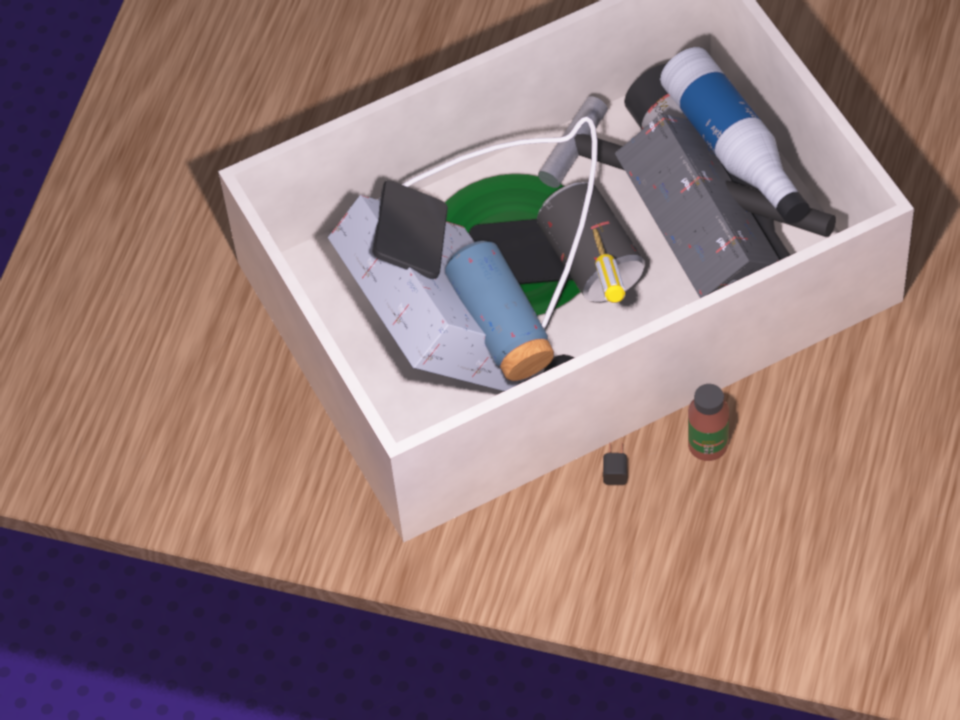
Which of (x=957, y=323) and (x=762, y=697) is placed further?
(x=957, y=323)

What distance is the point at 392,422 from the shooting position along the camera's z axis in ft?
10.25

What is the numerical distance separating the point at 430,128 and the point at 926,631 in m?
0.76

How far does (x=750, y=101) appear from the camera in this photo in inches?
130.19

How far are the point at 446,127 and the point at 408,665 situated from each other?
0.81 metres

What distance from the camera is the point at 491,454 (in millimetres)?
2999

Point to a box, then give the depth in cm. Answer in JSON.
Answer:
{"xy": [694, 205], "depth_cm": 311.1}

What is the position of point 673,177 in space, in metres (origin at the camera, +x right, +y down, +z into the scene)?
(0.204, -0.192, 3.127)

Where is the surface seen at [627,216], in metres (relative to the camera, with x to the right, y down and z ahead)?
(0.161, -0.157, 3.252)

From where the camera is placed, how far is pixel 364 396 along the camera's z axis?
294.7 centimetres

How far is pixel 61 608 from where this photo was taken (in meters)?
3.79

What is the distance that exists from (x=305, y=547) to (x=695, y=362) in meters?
0.44

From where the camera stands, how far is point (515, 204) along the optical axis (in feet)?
10.70

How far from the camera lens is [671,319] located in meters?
2.98

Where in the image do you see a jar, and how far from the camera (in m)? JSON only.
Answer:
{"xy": [499, 310], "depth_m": 2.978}

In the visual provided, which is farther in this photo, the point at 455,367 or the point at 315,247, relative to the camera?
the point at 315,247

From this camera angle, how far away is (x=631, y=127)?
10.884 ft

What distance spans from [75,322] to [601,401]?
60.0cm
